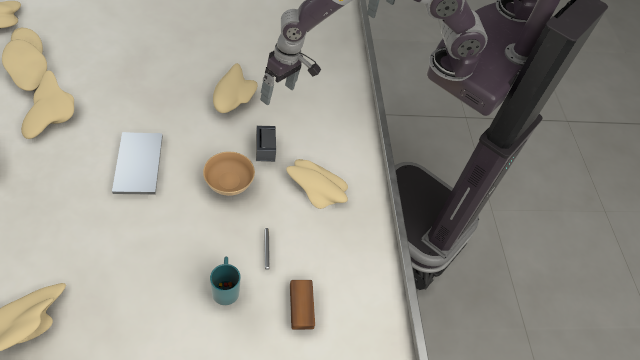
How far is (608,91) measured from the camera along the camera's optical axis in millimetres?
3394

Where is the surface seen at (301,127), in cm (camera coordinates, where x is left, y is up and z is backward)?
(6.1, 17.3, -187.4)

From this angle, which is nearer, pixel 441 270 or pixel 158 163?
pixel 158 163

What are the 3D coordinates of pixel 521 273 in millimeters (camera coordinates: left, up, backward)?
(-915, -425, -2589)

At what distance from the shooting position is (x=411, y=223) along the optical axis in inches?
93.52

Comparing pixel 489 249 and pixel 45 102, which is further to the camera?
pixel 489 249

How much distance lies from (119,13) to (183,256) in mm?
1037

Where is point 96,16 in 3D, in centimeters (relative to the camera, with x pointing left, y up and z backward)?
(80.7, 59.0, -205.7)

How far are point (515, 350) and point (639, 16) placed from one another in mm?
2736

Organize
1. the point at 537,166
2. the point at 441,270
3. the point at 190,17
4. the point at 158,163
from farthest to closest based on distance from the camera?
the point at 537,166
the point at 441,270
the point at 190,17
the point at 158,163

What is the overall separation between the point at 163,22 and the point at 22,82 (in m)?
0.537

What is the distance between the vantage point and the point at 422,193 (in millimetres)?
2473

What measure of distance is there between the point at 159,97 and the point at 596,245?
6.970 ft

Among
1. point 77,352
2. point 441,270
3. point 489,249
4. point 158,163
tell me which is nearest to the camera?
point 77,352

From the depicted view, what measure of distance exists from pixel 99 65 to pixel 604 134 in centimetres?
265.0

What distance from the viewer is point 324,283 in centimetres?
155.9

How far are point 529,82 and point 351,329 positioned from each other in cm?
83.3

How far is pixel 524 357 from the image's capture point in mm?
2357

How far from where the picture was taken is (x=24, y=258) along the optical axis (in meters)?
1.493

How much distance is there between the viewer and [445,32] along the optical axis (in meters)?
1.523

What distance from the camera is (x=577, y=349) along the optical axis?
2.407 meters

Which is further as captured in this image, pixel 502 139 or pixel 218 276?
pixel 502 139

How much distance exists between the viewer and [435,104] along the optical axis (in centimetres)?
314.8
